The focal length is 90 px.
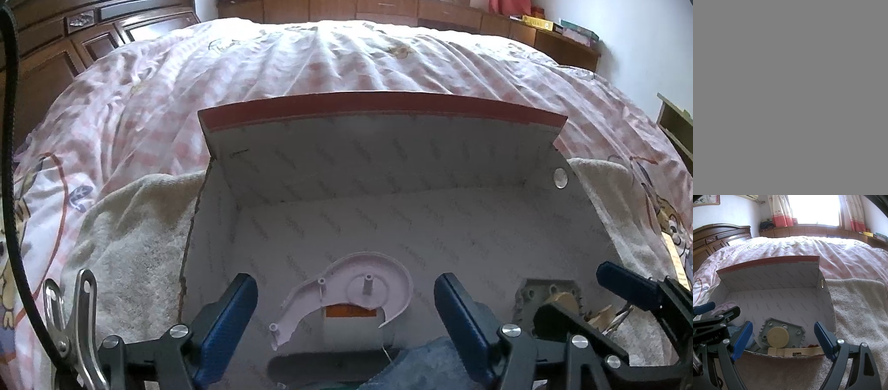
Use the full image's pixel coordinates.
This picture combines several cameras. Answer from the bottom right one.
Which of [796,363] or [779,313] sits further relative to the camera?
[779,313]

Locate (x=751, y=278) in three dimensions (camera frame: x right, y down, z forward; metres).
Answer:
(-0.100, -0.037, 0.219)

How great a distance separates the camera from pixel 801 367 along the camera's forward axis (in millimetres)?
111

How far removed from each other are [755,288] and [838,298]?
22.0cm

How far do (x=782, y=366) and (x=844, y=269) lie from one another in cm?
31.5

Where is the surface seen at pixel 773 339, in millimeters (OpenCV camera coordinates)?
(-23, 66, 114)

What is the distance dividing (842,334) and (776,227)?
2.472 meters

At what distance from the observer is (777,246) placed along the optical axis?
0.443 metres

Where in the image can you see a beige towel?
(861, 314)

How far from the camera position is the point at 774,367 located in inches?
4.43

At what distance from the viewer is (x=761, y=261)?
0.596 feet

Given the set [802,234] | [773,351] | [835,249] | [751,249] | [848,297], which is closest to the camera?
[773,351]

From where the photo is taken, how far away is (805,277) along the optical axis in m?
0.205

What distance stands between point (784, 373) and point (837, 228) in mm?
2541

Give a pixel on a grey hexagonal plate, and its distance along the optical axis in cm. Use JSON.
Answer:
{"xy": [793, 338], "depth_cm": 12.2}

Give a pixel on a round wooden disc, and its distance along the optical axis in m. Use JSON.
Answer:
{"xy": [777, 336], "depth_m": 0.115}

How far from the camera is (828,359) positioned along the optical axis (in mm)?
114

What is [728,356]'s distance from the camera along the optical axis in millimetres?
44

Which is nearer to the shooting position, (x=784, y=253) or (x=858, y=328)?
(x=858, y=328)

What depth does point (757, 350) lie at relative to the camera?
13.0 cm
